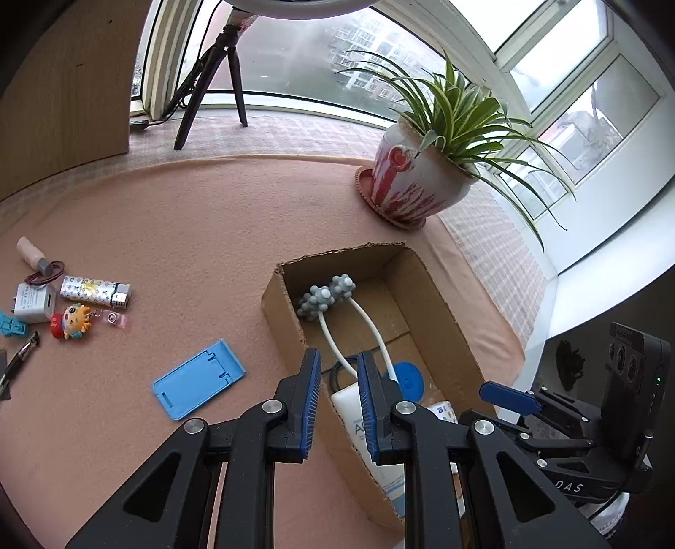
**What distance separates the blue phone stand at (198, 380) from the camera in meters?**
0.179 metres

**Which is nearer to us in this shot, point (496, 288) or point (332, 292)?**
point (332, 292)

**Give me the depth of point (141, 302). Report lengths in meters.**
0.185 metres

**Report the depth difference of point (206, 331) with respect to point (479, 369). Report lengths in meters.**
-0.038 metres

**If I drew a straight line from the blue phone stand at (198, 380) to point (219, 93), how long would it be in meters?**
0.505 metres

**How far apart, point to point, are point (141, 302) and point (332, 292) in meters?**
0.178 metres

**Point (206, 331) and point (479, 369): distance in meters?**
0.274 metres

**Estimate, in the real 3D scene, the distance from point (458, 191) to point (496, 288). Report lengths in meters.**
0.296 metres

